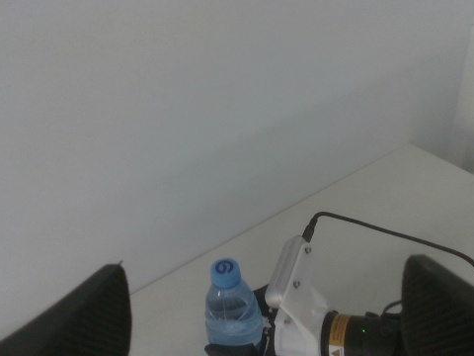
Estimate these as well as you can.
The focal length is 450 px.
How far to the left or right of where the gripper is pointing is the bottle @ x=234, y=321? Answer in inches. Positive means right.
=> -0.9
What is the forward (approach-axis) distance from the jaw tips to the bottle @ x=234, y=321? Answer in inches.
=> 11.2
